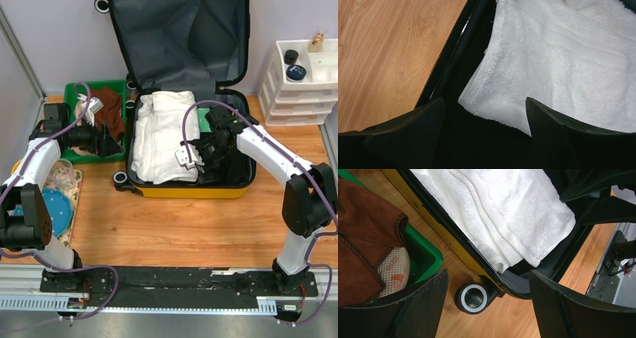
The white towel at (567, 63): how far in front of the fingers, along the direction the hand points? Reply in plain English.
Looking down the gripper's axis, the fingertips are behind the white towel at (567, 63) by 6.9 cm.

distance left right from fingers to the white towel at (567, 63)? Reply in plain English.
For the fingers to line up with the white towel at (567, 63), the hand should shift 11.6 cm to the right.

